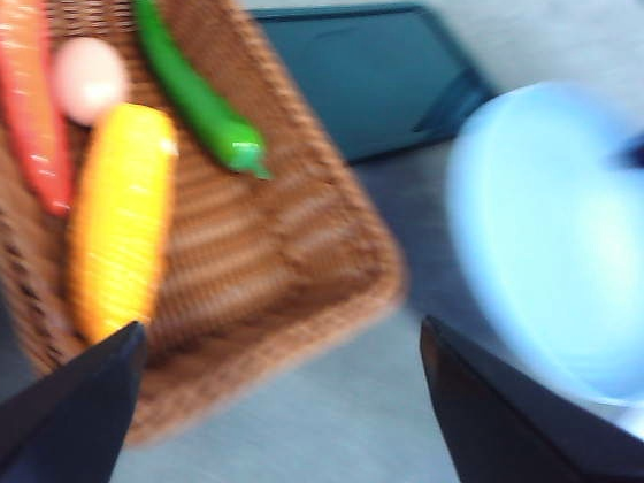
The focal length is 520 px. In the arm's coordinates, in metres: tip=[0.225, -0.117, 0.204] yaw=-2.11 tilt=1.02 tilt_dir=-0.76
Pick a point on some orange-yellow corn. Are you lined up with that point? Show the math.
Orange-yellow corn: at (121, 215)
Where the gripper would land if it went straight down: (168, 470)
Gap right in the picture ≈ -0.046 m
Gap up in the picture ≈ 0.104 m
Picture right, in the arm's axes = (cos(yaw), sin(yaw)) = (cos(-2.11), sin(-2.11)) = (-0.513, -0.858)
Picture up, in the arm's axes = (-sin(yaw), cos(yaw)) = (0.858, -0.513)
Move = gap right × picture right + gap up × picture up = -0.046 × (-0.513, -0.858) + 0.104 × (0.858, -0.513) = (0.113, -0.014) m
Goal = tip + move = (0.225, -0.117) + (0.113, -0.014) = (0.338, -0.131) m
Distance to move = √(0.113² + (-0.014)²) = 0.114 m
Lined up (within 0.02 m)? 0.114 ≥ 0.02, so no
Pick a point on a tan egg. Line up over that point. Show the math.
Tan egg: at (90, 81)
Where the gripper would land if it went straight down: (168, 470)
Gap right in the picture ≈ -0.078 m
Gap up in the picture ≈ 0.191 m
Picture right, in the arm's axes = (cos(yaw), sin(yaw)) = (cos(-2.11), sin(-2.11)) = (-0.513, -0.858)
Picture up, in the arm's axes = (-sin(yaw), cos(yaw)) = (0.858, -0.513)
Move = gap right × picture right + gap up × picture up = -0.078 × (-0.513, -0.858) + 0.191 × (0.858, -0.513) = (0.204, -0.031) m
Goal = tip + move = (0.225, -0.117) + (0.204, -0.031) = (0.429, -0.148) m
Distance to move = √(0.204² + (-0.031)²) = 0.206 m
Already lined up (within 0.02 m)? 0.206 ≥ 0.02, so no
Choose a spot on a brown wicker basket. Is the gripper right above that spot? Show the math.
Brown wicker basket: at (284, 263)
Where the gripper would land if it went straight down: (168, 470)
Gap right in the picture ≈ 0.058 m
Gap up in the picture ≈ 0.121 m
Picture right, in the arm's axes = (cos(yaw), sin(yaw)) = (cos(-2.11), sin(-2.11)) = (-0.513, -0.858)
Picture up, in the arm's axes = (-sin(yaw), cos(yaw)) = (0.858, -0.513)
Move = gap right × picture right + gap up × picture up = 0.058 × (-0.513, -0.858) + 0.121 × (0.858, -0.513) = (0.074, -0.112) m
Goal = tip + move = (0.225, -0.117) + (0.074, -0.112) = (0.299, -0.229) m
Distance to move = √(0.074² + (-0.112)²) = 0.134 m
Lined up (within 0.02 m)? 0.134 ≥ 0.02, so no
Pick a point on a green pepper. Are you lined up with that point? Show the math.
Green pepper: at (231, 138)
Where the gripper would land if it went straight down: (168, 470)
Gap right in the picture ≈ 0.008 m
Gap up in the picture ≈ 0.179 m
Picture right, in the arm's axes = (cos(yaw), sin(yaw)) = (cos(-2.11), sin(-2.11)) = (-0.513, -0.858)
Picture up, in the arm's axes = (-sin(yaw), cos(yaw)) = (0.858, -0.513)
Move = gap right × picture right + gap up × picture up = 0.008 × (-0.513, -0.858) + 0.179 × (0.858, -0.513) = (0.149, -0.099) m
Goal = tip + move = (0.225, -0.117) + (0.149, -0.099) = (0.374, -0.216) m
Distance to move = √(0.149² + (-0.099)²) = 0.179 m
Lined up (within 0.02 m)? 0.179 ≥ 0.02, so no
